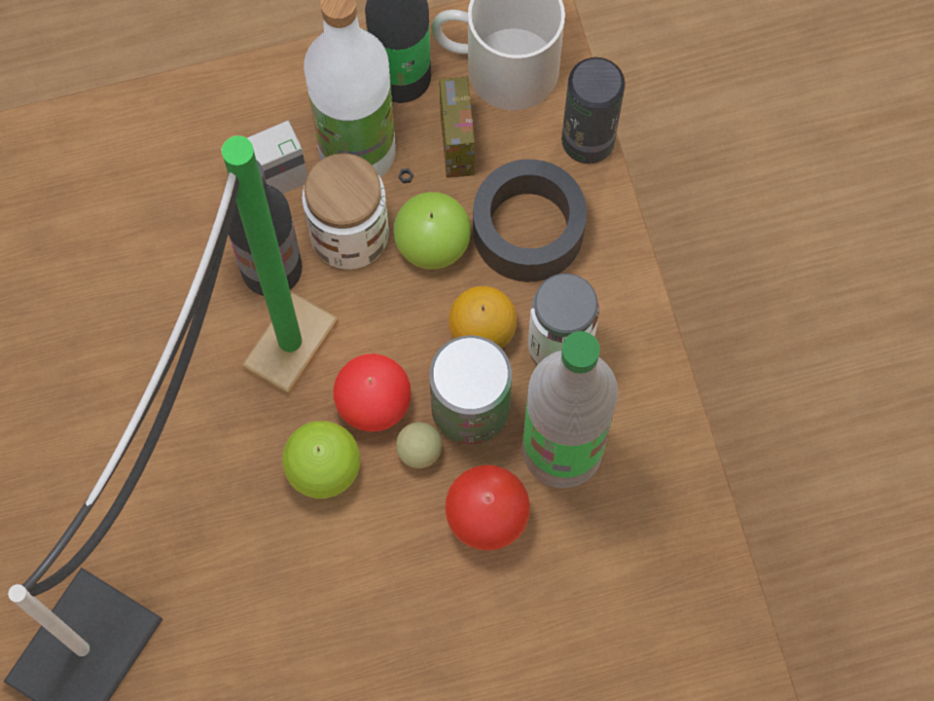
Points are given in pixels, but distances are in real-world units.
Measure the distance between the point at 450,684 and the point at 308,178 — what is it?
48.0 centimetres

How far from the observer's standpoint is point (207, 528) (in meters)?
1.772

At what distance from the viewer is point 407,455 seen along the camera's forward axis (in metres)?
1.758

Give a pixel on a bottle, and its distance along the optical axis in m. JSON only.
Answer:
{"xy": [569, 413], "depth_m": 1.587}

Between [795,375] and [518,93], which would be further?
[795,375]

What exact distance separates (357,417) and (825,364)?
1.173m

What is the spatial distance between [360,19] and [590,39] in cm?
35.3

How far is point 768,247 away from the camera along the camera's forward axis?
9.202ft

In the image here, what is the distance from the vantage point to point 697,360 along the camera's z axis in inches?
108.28

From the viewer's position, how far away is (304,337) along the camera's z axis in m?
1.814

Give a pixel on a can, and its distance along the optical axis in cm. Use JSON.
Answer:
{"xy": [592, 109], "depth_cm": 176.5}

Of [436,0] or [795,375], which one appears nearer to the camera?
[795,375]

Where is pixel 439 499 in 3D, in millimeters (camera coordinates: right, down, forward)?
(-26, 139, 1781)

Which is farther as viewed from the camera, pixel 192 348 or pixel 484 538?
pixel 484 538

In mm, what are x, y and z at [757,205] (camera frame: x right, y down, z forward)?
(430, -214, 2826)

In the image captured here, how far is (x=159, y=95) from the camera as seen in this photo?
1.910 m

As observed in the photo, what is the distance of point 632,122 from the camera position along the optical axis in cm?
286.8

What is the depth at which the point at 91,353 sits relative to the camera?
1825 millimetres

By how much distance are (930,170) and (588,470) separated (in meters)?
1.296
